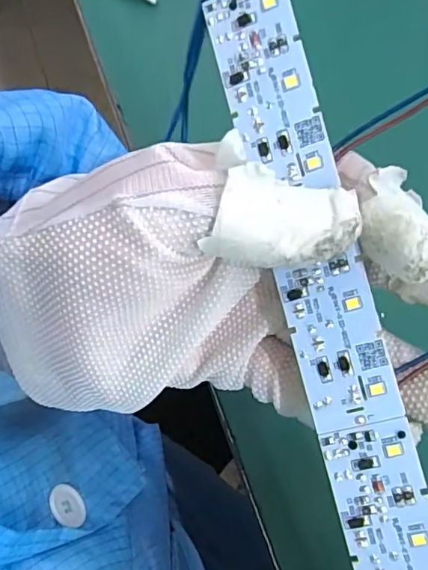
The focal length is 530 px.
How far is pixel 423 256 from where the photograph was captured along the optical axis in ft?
0.424

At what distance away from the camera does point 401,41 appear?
0.387 metres

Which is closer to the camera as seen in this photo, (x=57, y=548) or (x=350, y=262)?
(x=350, y=262)

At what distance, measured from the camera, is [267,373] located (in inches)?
6.45

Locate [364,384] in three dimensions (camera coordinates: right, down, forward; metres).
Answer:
(0.041, 0.027, 0.143)

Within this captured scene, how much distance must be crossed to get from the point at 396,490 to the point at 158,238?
9.1cm

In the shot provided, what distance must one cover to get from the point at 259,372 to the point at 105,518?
118 mm

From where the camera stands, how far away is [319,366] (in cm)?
14.6

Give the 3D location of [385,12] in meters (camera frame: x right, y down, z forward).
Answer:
(0.116, -0.182, 0.384)

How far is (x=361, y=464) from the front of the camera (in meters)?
0.140

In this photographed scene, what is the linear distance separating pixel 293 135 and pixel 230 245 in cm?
4.1

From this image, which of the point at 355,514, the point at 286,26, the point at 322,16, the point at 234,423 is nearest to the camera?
the point at 355,514

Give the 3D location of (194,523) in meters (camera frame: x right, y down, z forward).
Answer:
(-0.015, 0.183, 0.389)

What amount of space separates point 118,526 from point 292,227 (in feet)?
0.552

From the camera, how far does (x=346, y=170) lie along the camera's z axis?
0.156m

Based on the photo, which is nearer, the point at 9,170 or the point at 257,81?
the point at 257,81

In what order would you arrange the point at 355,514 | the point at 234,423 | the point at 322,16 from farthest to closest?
the point at 322,16
the point at 234,423
the point at 355,514

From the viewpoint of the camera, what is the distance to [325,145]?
6.04 inches

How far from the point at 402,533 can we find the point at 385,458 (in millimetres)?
20

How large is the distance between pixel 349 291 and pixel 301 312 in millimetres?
14

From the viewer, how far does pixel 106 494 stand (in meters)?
0.240

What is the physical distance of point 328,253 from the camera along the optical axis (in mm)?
137

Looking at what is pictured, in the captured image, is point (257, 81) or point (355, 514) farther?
point (257, 81)
